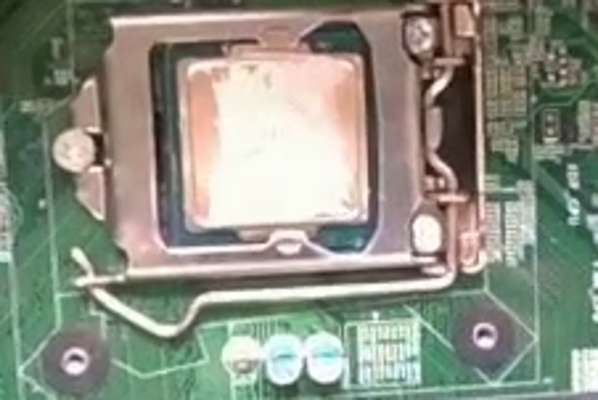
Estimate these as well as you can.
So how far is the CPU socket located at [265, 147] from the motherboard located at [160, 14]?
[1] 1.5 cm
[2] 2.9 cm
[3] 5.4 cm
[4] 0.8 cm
[2]
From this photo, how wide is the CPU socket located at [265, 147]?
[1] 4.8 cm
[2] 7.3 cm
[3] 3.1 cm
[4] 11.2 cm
[1]
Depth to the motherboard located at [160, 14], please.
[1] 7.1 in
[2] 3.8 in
[1]
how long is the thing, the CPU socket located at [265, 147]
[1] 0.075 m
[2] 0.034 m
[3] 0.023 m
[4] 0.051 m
[1]
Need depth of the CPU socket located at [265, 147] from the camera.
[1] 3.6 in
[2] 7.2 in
[2]
